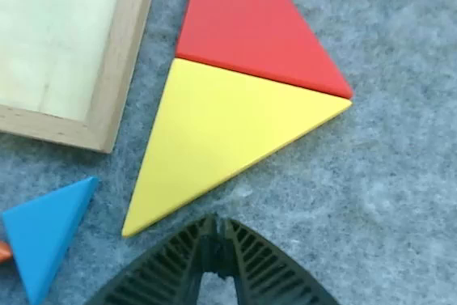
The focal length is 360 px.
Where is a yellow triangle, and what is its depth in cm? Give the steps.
Location: (222, 119)
Opposite edges: (173, 62), (239, 172)
Apparent size = √((239 − 173)² + (172 − 62)²) = 128 px
Physical size ≈ 4.8 cm
Distance = focal length × physical size ÷ apparent size = 360 × 4.8 ÷ 128 = 13.5 cm
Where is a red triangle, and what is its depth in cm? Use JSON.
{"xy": [243, 25], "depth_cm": 13.7}
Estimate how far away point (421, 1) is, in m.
0.15
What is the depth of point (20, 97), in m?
0.14
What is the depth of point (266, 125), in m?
0.13
